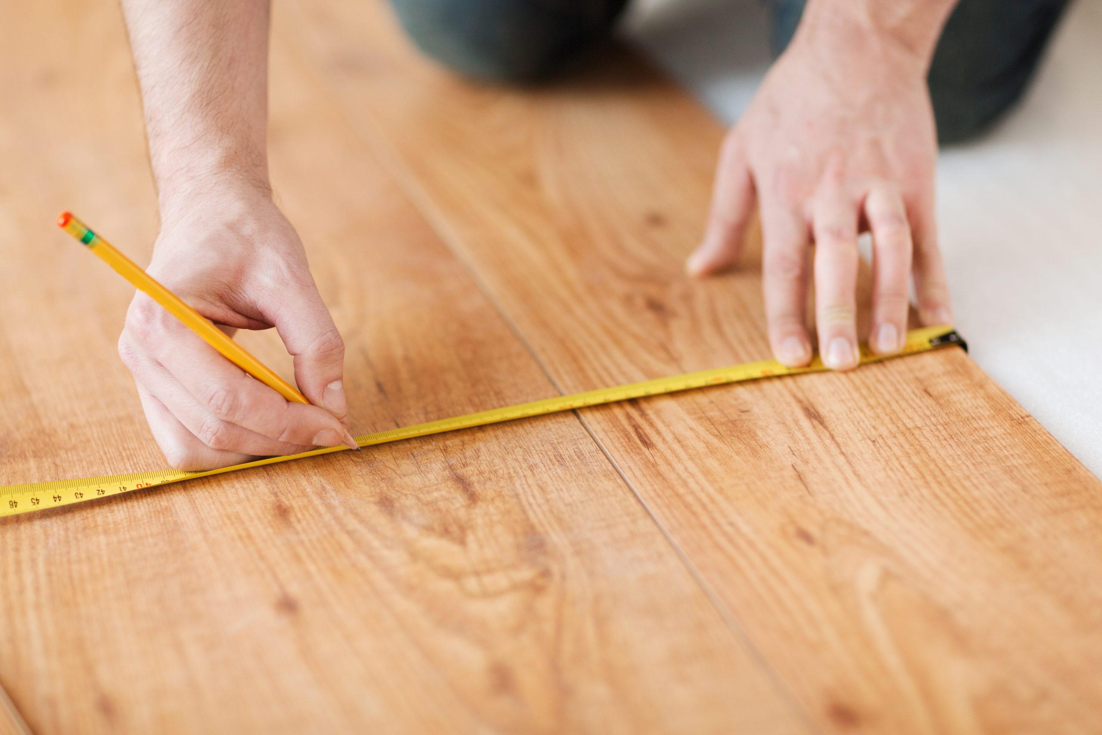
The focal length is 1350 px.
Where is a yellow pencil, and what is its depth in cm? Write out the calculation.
Pixel: (181, 308)
Endpoints: (60, 216), (357, 448)
Size in pixels = √((357 − 60)² + (448 − 216)²) = 377 px
Physical size ≈ 17.5 cm
Depth = focal length × physical size ÷ size in pixels = 1350 × 17.5 ÷ 377 = 62.7 cm
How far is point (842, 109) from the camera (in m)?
0.784
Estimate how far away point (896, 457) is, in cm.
68.4
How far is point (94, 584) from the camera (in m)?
0.632
